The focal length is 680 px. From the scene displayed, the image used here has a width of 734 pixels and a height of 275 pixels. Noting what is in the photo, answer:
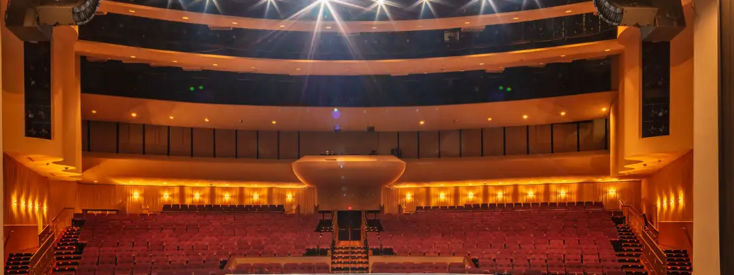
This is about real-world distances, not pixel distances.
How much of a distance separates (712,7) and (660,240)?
47.5ft

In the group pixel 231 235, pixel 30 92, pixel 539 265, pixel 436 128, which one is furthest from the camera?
pixel 436 128

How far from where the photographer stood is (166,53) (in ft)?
84.9

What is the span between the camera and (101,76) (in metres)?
26.1

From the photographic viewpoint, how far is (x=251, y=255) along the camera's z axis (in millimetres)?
22434

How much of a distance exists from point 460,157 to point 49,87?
2063cm

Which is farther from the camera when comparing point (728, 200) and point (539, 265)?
point (539, 265)

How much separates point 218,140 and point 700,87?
79.6ft

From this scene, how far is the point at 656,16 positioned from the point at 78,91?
18.5 meters

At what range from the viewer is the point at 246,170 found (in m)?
32.0

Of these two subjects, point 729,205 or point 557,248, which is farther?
point 557,248

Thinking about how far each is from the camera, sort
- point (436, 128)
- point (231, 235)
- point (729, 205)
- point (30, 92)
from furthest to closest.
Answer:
1. point (436, 128)
2. point (231, 235)
3. point (30, 92)
4. point (729, 205)

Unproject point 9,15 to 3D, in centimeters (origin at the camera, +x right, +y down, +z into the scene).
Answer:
(-646, -220, 1195)

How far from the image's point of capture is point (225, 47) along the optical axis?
26939mm

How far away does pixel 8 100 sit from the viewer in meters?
16.8

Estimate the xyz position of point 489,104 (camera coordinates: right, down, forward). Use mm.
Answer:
(5318, -1457, 29734)

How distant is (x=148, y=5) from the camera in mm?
23240

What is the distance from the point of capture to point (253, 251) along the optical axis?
22.6 m

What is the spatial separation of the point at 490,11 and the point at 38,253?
1769 cm

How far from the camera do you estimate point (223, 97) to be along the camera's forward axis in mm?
29277

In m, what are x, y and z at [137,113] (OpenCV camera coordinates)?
(-9.74, -1.02, 28.34)

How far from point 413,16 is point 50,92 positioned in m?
13.9

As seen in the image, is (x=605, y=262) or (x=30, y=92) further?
(x=605, y=262)
